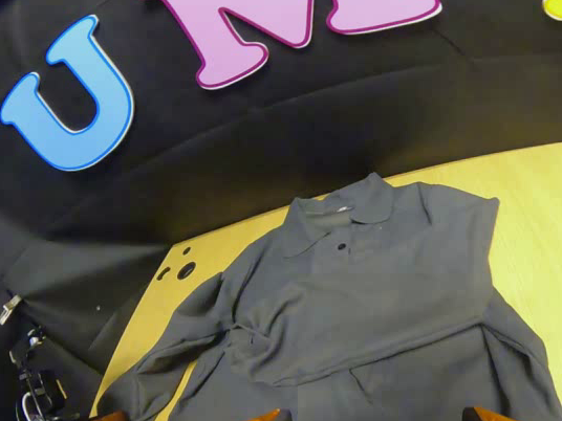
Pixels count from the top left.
Prompt: How far into the scene is the spot at pixel (x=384, y=157), counting from the camera?
Response: Around 585 millimeters

Prompt: Estimate depth: the spot at pixel (x=306, y=293).
Response: Around 456 millimeters

Prompt: Along the viewing direction, how far away is the grey long-sleeved polo shirt located at (x=365, y=337)?
Response: Around 327 millimeters

Prompt: distance from camera to the spot at pixel (x=299, y=366)?
Response: Around 341 millimeters

